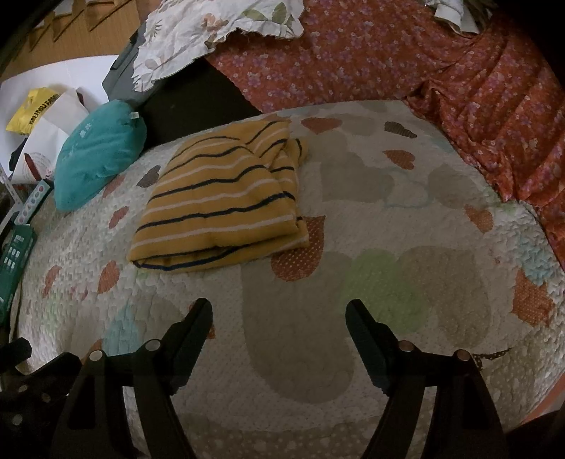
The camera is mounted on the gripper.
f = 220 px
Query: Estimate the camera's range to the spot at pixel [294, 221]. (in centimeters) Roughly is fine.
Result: 20 centimeters
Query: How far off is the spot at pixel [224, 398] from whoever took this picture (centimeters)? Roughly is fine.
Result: 14 centimeters
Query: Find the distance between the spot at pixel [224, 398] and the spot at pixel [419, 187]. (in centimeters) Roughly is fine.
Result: 35 centimeters
